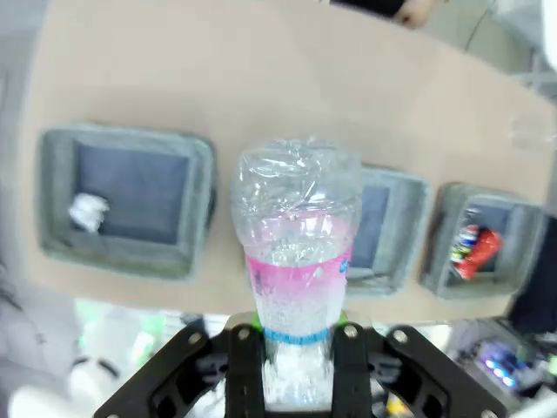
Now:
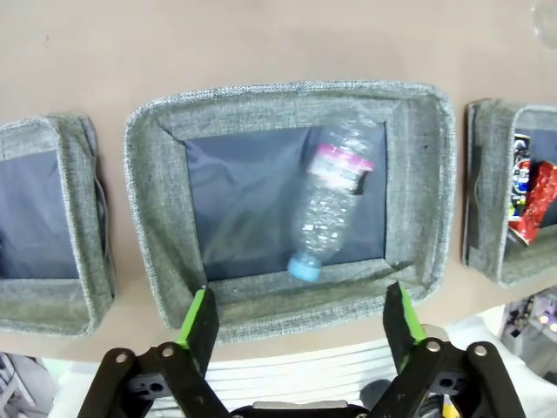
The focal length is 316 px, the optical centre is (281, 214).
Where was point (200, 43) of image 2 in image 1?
[296, 116]
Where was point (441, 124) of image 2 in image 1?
[420, 197]
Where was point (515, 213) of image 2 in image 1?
[460, 258]
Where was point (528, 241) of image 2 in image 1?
[465, 277]
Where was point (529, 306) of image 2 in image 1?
[476, 348]
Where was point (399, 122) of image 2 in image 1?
[398, 189]
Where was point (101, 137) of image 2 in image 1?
[219, 156]
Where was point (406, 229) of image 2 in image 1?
[388, 253]
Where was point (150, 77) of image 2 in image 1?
[260, 129]
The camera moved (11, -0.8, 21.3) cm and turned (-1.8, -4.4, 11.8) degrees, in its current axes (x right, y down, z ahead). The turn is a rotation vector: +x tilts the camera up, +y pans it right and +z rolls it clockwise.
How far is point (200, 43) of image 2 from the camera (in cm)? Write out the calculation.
Match in image 1: (296, 116)
Lens distortion: too large to triangulate
Depth by eye ≈ 28.1 cm
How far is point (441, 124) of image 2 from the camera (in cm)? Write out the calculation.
Match in image 1: (420, 197)
Lens distortion: too large to triangulate
Depth by eye ≈ 26.4 cm
